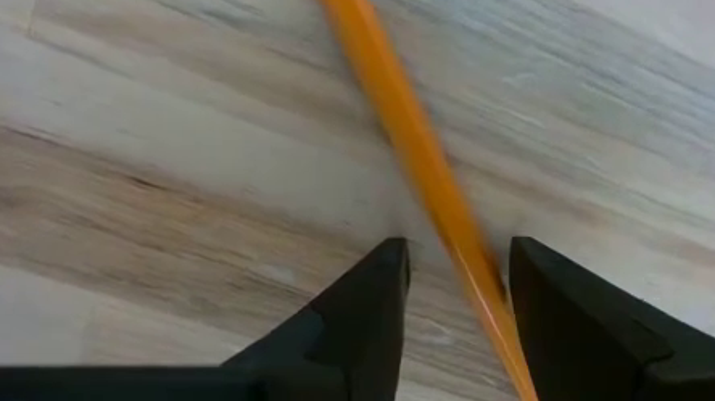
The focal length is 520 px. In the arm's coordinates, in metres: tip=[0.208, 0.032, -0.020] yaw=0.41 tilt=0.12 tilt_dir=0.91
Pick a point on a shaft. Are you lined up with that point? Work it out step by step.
Shaft: at (480, 277)
Spot straight below the gripper: (452, 263)
Offset right in the picture ≈ 0.004 m
Offset up in the picture ≈ 0.001 m
Picture right, in the arm's axes = (cos(yaw), sin(yaw)) = (cos(0.41), sin(0.41)) = (0.917, 0.399)
Picture up, in the arm's axes = (-sin(yaw), cos(yaw)) = (-0.399, 0.917)
Move = offset right × picture right + offset up × picture up = 0.004 × (0.917, 0.399) + 0.001 × (-0.399, 0.917) = (0.003, 0.003) m
Goal = tip + move = (0.208, 0.032) + (0.003, 0.003) = (0.211, 0.035) m
Distance to move = √(0.003² + 0.003²) = 0.004 m
Lined up (within 0.02 m)? 0.004 < 0.02, so yes
